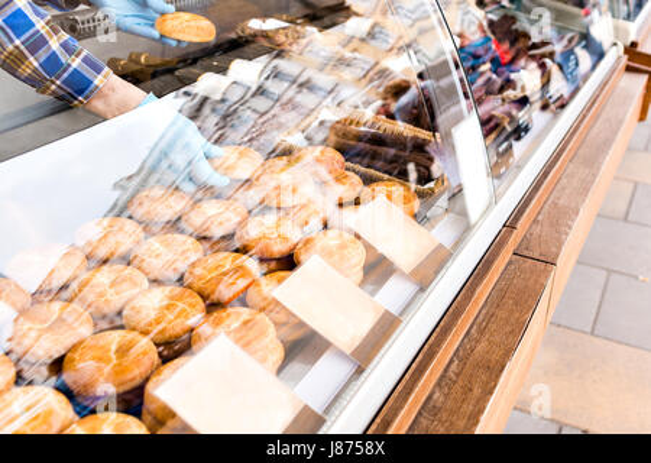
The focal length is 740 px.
how long the white label tag seen at (230,394) is in metres? Format: JSON
Answer: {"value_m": 0.147}
Before I go further, how long is the round pastry seen at (109,363) in metres? Format: JSON
Answer: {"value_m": 0.093}
Find the distance between the round pastry seen at (109,363) and the camera. (in metres) Format: JSON
Answer: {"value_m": 0.728}
If I'm looking through this camera, how far away is the white label tag seen at (230,394) in metres? Format: JSON
Answer: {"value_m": 0.690}
